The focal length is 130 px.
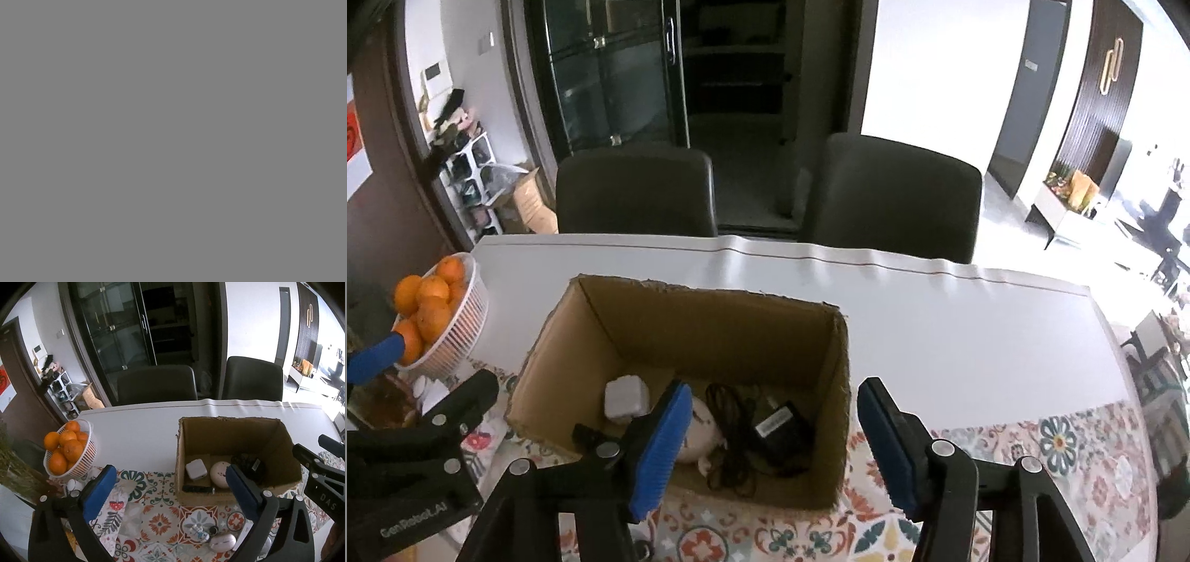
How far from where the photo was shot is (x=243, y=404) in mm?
474

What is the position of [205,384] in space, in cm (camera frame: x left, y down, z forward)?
(-43.4, -56.7, 159.2)

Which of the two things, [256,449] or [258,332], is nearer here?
[256,449]

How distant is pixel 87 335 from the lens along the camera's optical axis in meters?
0.978

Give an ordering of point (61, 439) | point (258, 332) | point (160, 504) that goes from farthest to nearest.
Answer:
point (258, 332), point (61, 439), point (160, 504)

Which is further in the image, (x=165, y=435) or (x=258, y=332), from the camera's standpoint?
(x=258, y=332)

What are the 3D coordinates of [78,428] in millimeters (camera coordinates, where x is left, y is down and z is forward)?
(365, 0, 431)

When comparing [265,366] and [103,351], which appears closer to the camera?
[265,366]

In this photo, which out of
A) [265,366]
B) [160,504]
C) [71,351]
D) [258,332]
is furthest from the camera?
[71,351]

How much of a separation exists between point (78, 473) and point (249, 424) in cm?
49.2

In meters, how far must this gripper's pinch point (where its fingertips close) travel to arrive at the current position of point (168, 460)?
0.250

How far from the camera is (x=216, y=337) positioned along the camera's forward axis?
1068 millimetres

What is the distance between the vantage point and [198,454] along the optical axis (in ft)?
1.159

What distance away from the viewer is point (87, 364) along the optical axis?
1204mm

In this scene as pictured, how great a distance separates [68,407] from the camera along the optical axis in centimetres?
138.6

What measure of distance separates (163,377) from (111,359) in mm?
1148

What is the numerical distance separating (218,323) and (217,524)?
4.673 ft

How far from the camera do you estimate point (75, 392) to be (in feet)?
4.167

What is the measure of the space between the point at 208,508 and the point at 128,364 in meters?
1.526

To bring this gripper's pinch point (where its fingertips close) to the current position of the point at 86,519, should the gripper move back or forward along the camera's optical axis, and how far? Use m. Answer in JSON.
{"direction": "back", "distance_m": 0.077}

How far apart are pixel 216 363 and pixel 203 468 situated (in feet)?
4.351

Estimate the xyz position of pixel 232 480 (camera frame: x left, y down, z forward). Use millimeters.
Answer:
(-50, 42, 93)

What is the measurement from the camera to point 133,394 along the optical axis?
0.586 metres

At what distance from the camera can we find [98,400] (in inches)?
61.48

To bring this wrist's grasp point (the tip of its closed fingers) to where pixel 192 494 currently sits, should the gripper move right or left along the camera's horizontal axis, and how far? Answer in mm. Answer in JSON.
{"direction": "right", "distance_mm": 30}

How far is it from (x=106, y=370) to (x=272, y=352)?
1934mm

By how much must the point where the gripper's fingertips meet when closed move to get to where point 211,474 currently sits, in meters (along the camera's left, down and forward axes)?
(-0.096, 0.074, 0.157)
